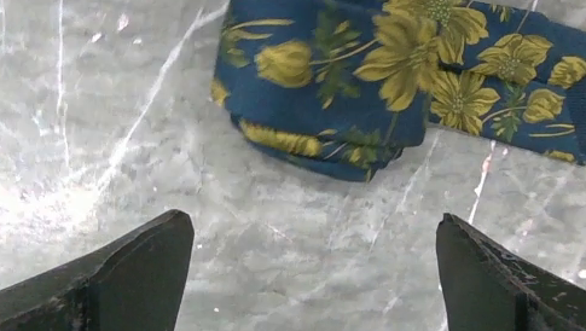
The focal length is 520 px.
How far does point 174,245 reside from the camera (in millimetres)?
136

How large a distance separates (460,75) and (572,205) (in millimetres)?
108

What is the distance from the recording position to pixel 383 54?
188mm

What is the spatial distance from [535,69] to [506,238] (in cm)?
9.6

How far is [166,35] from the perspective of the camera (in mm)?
240

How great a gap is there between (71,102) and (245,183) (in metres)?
0.087

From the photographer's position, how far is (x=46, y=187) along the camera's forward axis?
0.815 feet

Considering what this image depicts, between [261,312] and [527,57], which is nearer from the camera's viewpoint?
[527,57]

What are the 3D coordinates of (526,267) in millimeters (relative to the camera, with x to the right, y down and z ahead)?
(46, 20, 99)

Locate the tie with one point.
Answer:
(402, 73)

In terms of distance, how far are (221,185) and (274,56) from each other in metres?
0.089

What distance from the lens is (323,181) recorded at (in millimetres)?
265

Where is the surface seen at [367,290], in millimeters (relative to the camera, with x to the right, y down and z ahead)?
(41, 68, 282)

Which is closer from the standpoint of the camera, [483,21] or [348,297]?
[483,21]

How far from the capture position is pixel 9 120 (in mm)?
240

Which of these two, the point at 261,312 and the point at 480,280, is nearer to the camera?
the point at 480,280

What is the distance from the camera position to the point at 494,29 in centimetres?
24.3

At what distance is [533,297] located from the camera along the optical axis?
0.083 meters
